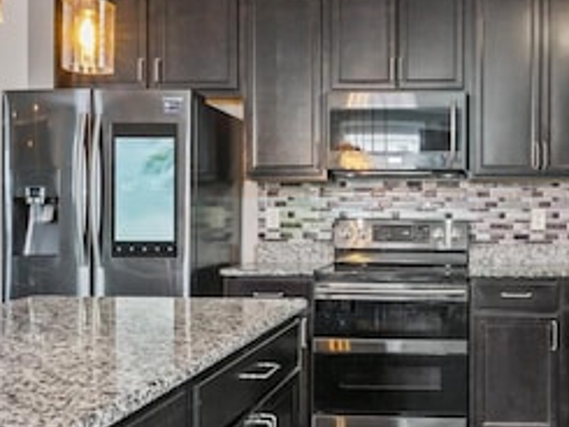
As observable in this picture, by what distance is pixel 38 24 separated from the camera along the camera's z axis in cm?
429

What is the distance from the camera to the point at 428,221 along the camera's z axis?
4.11 meters

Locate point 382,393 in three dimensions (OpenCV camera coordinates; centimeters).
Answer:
(46, 84, 356)

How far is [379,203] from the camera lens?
166 inches

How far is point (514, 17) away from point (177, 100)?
168 cm

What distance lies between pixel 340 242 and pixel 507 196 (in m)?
0.94

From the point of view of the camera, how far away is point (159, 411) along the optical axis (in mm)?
1346

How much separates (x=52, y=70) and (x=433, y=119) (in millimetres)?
1966

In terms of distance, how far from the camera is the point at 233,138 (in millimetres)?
4076

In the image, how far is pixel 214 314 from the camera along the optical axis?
2055 mm

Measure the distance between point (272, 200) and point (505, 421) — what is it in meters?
1.74

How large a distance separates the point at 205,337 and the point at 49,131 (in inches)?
88.0

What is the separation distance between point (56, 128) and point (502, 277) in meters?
2.08

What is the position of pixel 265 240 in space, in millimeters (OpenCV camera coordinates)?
(-78, 152, 4375)

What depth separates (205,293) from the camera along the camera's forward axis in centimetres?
373

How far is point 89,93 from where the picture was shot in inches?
144

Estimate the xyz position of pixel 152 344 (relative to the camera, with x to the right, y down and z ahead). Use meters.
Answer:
(-0.25, 0.26, 1.62)

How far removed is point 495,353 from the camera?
3508mm
